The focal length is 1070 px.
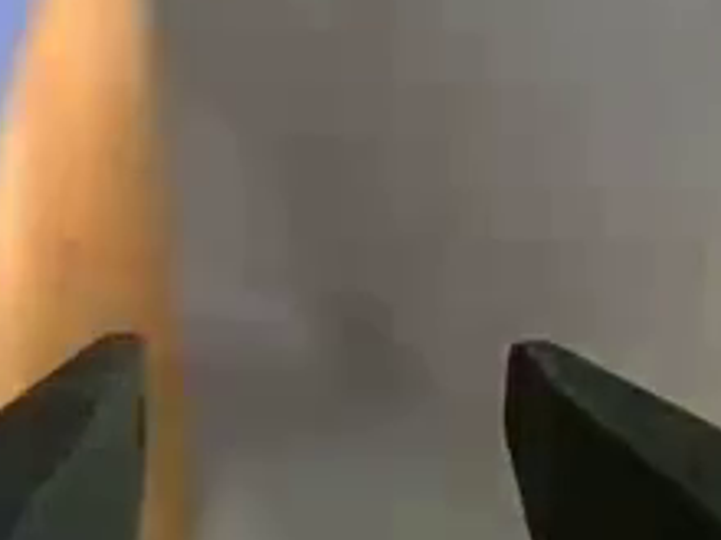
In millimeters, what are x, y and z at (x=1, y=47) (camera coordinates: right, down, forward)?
(-38, -24, 108)

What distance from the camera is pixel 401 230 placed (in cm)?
12.0

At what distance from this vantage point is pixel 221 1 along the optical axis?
113 millimetres

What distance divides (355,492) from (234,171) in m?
0.038

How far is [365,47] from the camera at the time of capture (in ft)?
0.386

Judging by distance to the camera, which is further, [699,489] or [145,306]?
[145,306]

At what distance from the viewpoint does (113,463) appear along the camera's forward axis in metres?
0.083

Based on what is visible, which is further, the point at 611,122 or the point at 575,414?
the point at 611,122

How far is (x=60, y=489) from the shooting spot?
0.071 m

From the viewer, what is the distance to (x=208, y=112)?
0.374 ft

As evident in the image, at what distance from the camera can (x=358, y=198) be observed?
4.67 inches

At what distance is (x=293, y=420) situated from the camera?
0.119 m

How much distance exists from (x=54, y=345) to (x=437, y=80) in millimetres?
51

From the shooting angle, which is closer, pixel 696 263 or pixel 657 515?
pixel 657 515

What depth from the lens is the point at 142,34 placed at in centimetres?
11.2

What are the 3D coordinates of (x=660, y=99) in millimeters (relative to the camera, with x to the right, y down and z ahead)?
(34, -20, 127)

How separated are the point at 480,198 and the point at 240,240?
2.8cm

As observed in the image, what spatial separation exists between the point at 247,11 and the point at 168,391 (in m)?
0.042

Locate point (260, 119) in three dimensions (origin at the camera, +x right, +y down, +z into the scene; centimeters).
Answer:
(-1.1, -1.7, 11.5)
